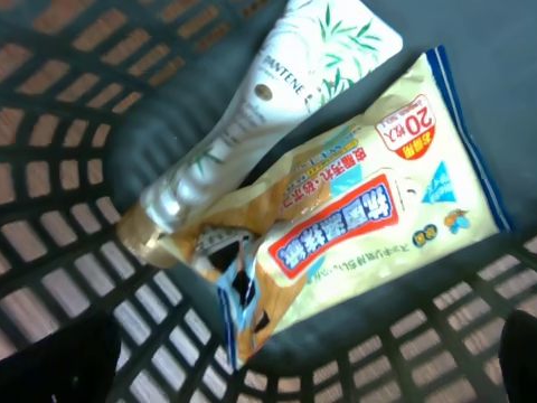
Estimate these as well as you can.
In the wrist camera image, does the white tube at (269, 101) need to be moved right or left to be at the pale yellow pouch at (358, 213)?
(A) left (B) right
B
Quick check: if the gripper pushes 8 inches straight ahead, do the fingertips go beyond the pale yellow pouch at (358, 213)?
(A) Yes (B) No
A
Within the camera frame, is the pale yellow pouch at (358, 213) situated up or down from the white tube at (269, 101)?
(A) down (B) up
A
